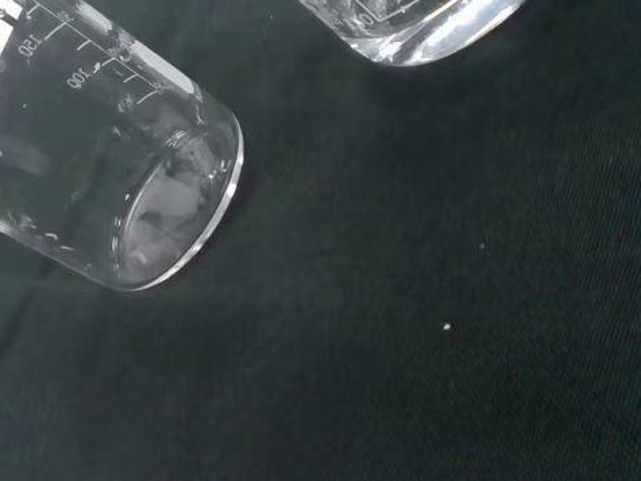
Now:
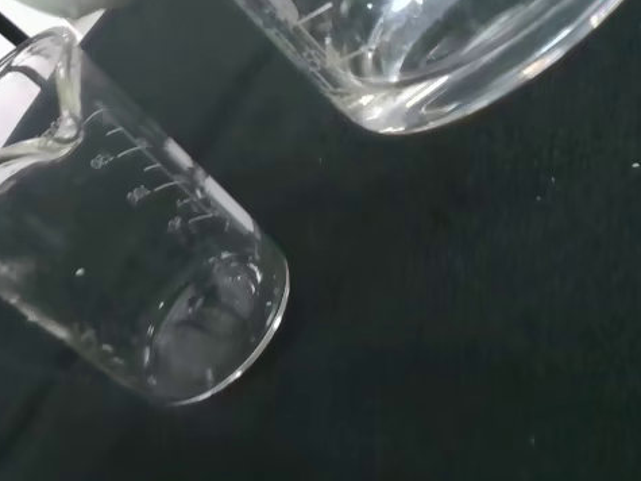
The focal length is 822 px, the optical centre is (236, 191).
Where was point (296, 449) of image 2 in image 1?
[253, 307]
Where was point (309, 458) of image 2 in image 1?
[265, 313]
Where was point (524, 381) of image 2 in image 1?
[471, 190]
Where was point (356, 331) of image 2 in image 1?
[308, 179]
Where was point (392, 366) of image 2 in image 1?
[341, 206]
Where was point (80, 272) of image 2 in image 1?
[0, 154]
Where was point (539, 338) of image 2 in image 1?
[485, 143]
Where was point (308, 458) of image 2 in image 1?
[264, 313]
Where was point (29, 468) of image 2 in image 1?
[15, 376]
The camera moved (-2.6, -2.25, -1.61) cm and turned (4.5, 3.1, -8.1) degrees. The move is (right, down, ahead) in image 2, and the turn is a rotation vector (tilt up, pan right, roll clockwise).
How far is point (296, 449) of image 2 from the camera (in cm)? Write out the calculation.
Same point in image 1: (253, 307)
Lens distortion: small
Without the rotation = (253, 307) rotated by (-4.5, -3.1, 8.1) degrees = (187, 372)
Shift in x = 187 − 296 = -109 px
Pixels from centre = 187 − 236 = -49 px
Depth = (focal length × move right − pixels from centre × move ahead) / shift = (822 × (-2.6) − (-49) × (-1.61)) / (-109) = (-2137.2 − 78.89) / (-109) = -2216.09 / (-109) = 20.3 cm
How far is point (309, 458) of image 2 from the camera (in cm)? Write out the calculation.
Same point in image 1: (265, 313)
Lens distortion: small
Without the rotation = (265, 313) rotated by (-4.5, -3.1, 8.1) degrees = (198, 379)
Shift in x = 198 − 309 = -111 px
Pixels from centre = 198 − 236 = -38 px
Depth = (focal length × move right − pixels from centre × move ahead) / shift = (822 × (-2.6) − (-38) × (-1.61)) / (-111) = (-2137.2 − 61.18) / (-111) = -2198.38 / (-111) = 19.8 cm
